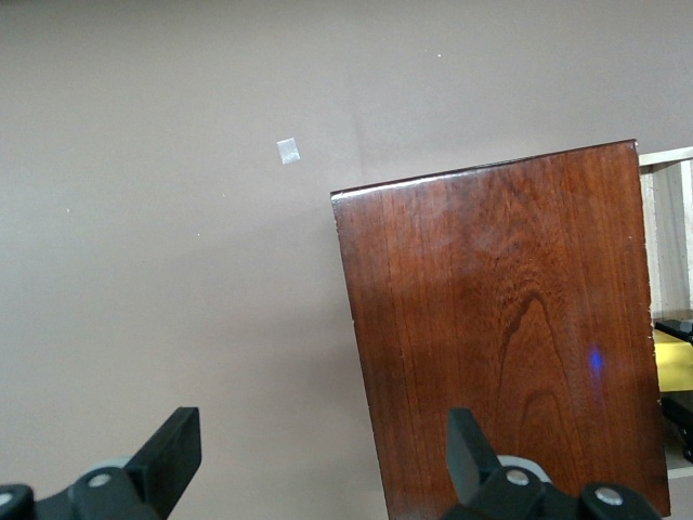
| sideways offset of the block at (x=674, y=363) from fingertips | right: 32 cm |
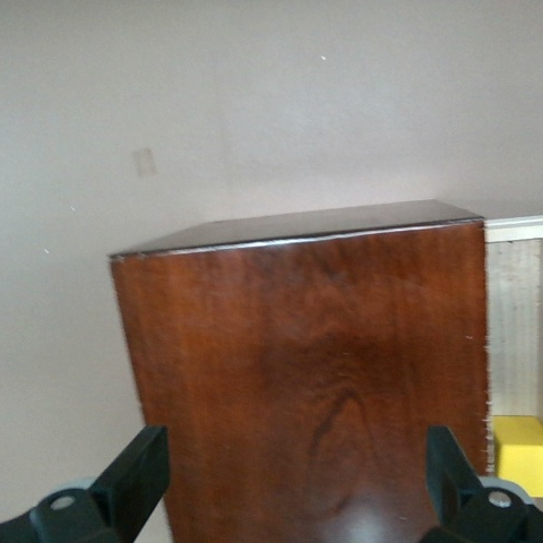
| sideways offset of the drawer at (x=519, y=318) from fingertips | right: 19 cm |
